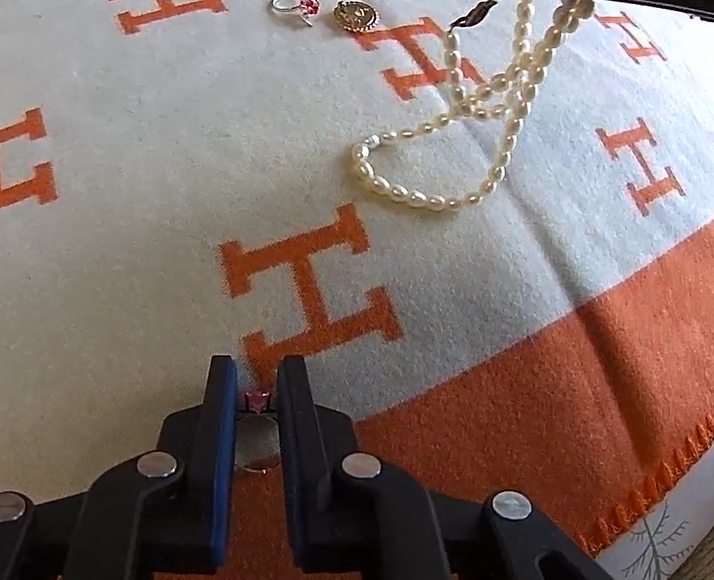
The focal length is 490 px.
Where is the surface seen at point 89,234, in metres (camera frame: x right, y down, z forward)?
(-0.081, -0.016, 0.132)

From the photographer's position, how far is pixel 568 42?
221 millimetres

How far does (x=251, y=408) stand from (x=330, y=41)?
14.5 cm

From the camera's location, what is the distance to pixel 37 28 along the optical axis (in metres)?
0.155

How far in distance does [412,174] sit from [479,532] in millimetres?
120

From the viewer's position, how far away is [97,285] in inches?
5.00

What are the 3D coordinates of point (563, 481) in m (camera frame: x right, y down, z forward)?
(0.069, 0.061, 0.139)

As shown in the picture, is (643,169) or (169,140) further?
(643,169)

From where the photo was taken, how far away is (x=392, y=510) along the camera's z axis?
0.235 ft

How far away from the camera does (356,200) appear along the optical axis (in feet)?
0.510

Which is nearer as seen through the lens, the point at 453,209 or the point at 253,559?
the point at 253,559

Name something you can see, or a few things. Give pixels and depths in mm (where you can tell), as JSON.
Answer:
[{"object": "pink-stone ring", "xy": [255, 406]}, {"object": "blanket", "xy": [108, 188], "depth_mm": 138}, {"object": "gold pendant", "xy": [354, 14], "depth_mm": 185}, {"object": "red-stone ring", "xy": [297, 4]}, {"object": "pearl necklace", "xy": [481, 109]}]

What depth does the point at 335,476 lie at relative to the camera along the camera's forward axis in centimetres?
7.9

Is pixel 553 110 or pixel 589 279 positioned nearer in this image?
pixel 589 279

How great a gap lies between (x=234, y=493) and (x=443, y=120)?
14.5cm

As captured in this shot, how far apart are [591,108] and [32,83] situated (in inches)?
9.69

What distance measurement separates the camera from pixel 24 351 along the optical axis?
0.115m

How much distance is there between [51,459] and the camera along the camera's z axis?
0.108 meters
